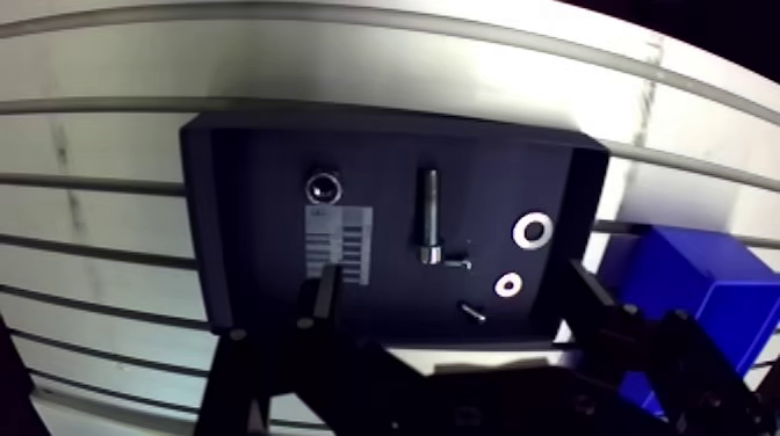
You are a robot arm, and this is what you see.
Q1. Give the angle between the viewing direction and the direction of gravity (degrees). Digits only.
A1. 27

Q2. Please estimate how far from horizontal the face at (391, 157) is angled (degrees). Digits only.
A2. 2

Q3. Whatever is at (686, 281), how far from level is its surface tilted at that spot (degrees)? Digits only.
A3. 86

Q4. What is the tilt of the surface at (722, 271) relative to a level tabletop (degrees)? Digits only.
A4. 85

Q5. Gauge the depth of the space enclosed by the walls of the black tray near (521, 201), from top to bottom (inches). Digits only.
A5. 1

